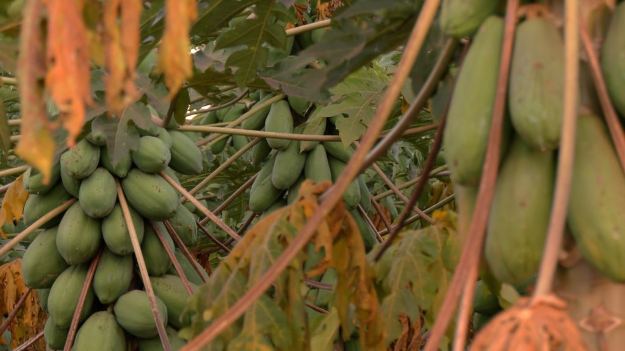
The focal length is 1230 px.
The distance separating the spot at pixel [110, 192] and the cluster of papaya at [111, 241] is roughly 0.13 m.
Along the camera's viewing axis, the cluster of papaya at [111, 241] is 3.36 m out.
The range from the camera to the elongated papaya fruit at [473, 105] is 2.03 m.
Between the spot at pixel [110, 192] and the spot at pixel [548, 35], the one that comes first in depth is the spot at pixel [548, 35].
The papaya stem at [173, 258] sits 3.42 m from the camera.
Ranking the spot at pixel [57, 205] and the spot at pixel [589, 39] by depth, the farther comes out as the spot at pixel [57, 205].
